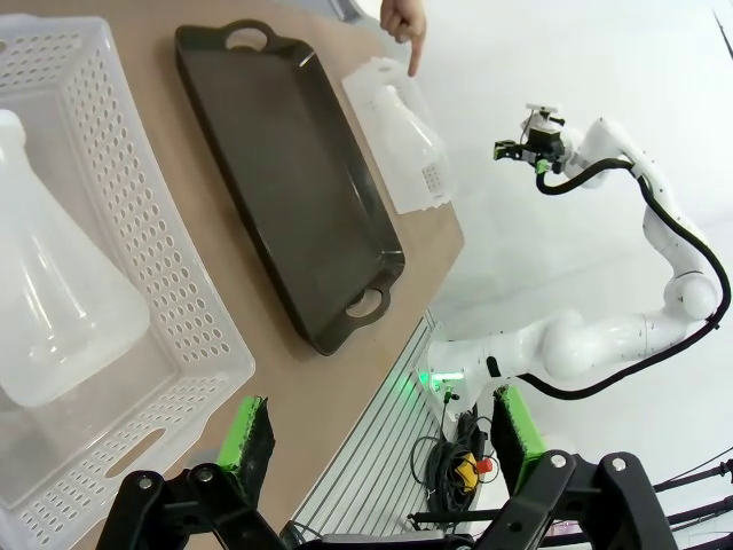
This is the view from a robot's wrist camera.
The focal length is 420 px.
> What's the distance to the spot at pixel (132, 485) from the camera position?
Approximately 3.3 inches
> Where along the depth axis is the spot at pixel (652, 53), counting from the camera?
Approximately 45.1 inches
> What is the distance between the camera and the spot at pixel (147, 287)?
Approximately 11.1 inches
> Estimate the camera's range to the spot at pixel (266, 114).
Approximately 18.9 inches
